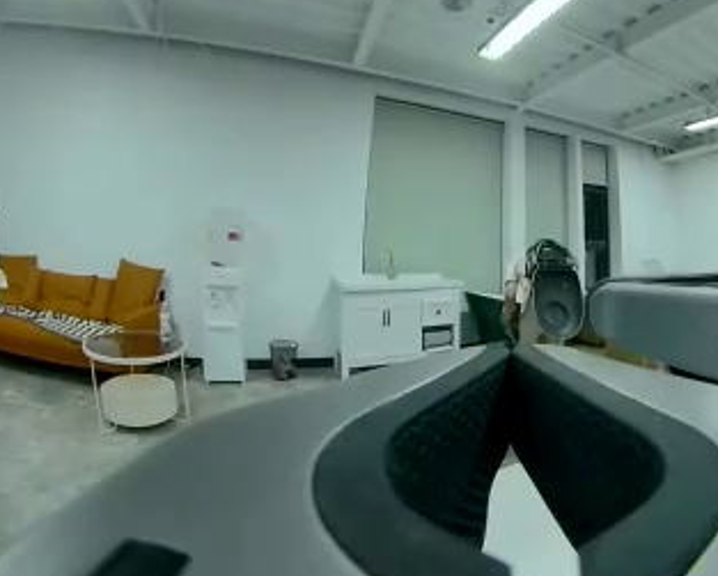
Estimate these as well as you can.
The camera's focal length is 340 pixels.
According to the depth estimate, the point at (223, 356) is 11 feet from the camera.
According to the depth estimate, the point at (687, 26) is 4 feet from the camera.
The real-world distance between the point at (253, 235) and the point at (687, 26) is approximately 15 feet.
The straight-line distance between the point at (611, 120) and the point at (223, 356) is 18 feet.
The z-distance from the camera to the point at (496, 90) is 11 feet.
